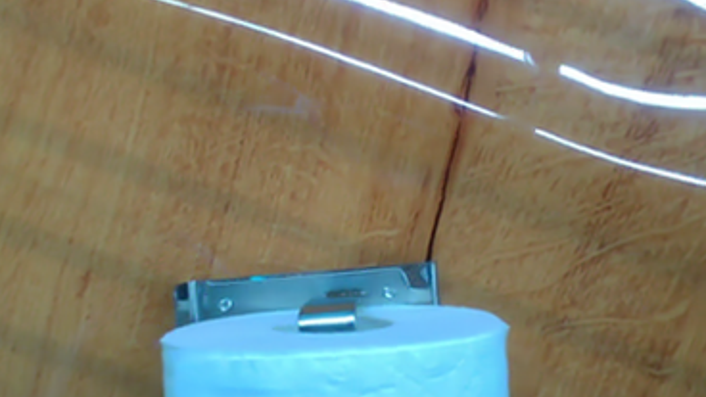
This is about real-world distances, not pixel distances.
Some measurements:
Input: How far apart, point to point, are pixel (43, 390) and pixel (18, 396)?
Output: 0.4 in
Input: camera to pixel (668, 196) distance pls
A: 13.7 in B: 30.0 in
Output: A: 13.7 in
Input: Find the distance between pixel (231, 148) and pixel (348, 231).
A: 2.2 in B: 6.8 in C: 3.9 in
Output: A: 2.2 in
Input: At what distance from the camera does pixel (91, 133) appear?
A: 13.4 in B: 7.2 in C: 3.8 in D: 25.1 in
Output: A: 13.4 in
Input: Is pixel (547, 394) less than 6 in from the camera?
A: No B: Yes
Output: A: No
